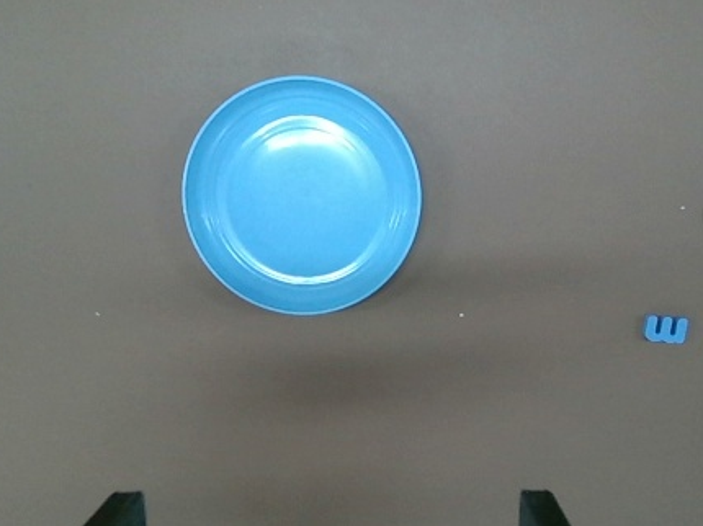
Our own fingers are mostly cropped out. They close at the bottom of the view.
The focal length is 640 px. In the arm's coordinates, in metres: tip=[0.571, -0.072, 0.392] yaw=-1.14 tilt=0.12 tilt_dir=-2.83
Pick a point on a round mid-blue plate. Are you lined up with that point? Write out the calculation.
Round mid-blue plate: at (301, 180)
Where the gripper would land: (369, 244)
Gap right in the picture: about -0.056 m
Gap up in the picture: about 0.055 m
Picture right, in the arm's axes = (cos(yaw), sin(yaw)) = (cos(-1.14), sin(-1.14)) = (0.418, -0.909)
Picture up, in the arm's axes = (-sin(yaw), cos(yaw)) = (0.909, 0.418)
Move = gap right * picture right + gap up * picture up = -0.056 * (0.418, -0.909) + 0.055 * (0.909, 0.418) = (0.027, 0.074) m
Goal = tip + move = (0.571, -0.072) + (0.027, 0.074) = (0.598, 0.002) m
Distance to move = sqrt(0.027^2 + 0.074^2) = 0.079 m
Lined up (within 0.02 m)? 0.079 >= 0.02, so no
